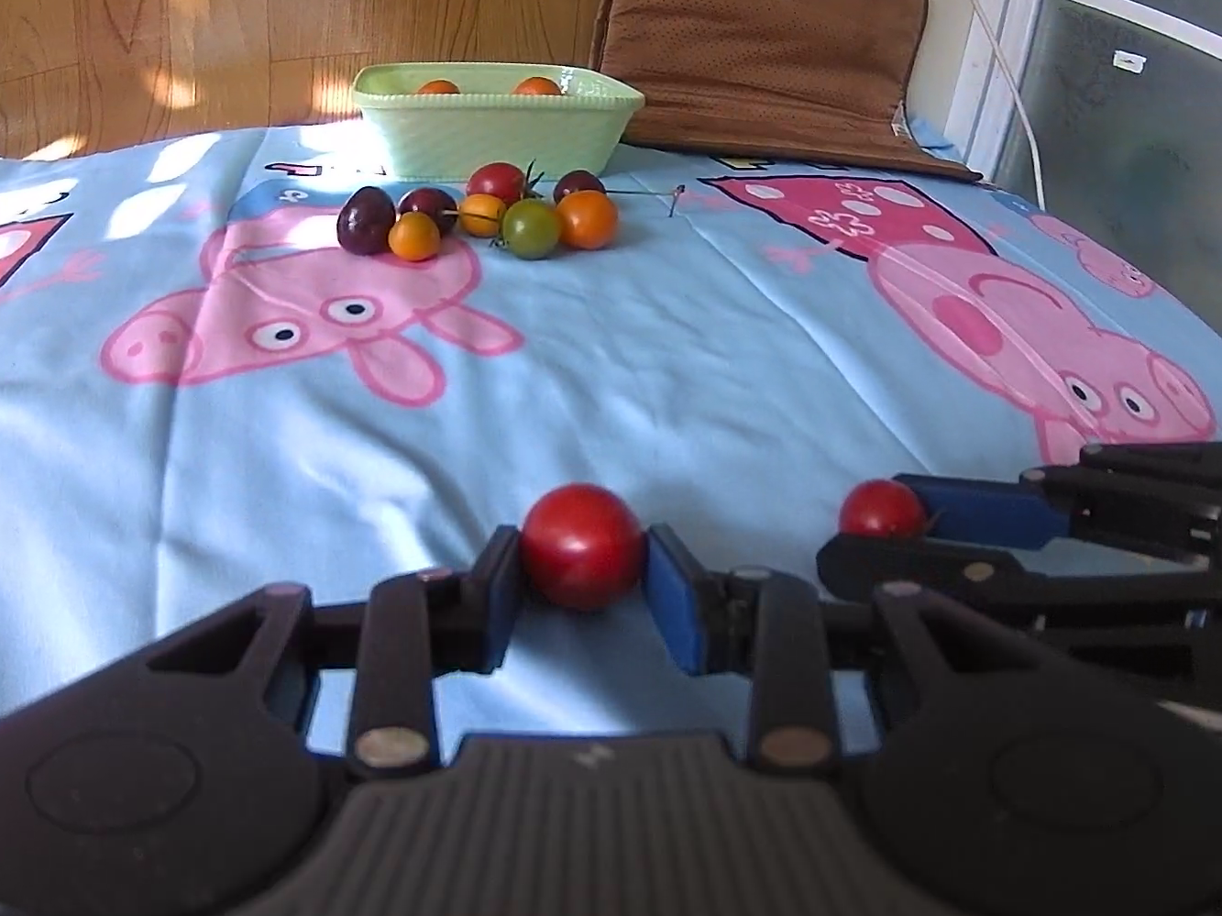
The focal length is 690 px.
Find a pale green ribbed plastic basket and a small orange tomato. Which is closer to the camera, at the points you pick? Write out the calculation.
Pale green ribbed plastic basket: pixel (436, 137), depth ≈ 35.5 cm
Small orange tomato: pixel (588, 215), depth ≈ 30.4 cm
Compare the depths: 30.4 < 35.5
Closer to the camera: small orange tomato
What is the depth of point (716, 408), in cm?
22.7
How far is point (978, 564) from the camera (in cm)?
13.2
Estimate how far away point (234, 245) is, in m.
0.284
